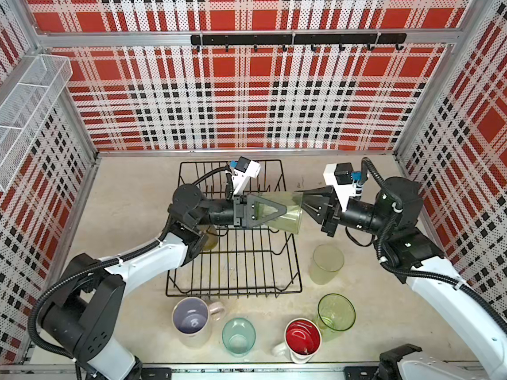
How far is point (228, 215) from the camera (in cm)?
65.7
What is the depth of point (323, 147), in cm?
127.6
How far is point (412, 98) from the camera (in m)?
1.10
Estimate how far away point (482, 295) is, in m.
0.87
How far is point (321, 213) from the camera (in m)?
0.66
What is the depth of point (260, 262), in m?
0.93
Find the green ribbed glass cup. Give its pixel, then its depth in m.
(294, 201), 0.682 m
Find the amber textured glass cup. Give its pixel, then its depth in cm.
(210, 242), 94.1 cm
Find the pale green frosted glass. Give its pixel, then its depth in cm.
(323, 269), 82.9 cm
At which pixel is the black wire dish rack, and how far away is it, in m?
(262, 260), 0.929 m
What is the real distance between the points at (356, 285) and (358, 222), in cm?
37.2
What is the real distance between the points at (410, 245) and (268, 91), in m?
0.70
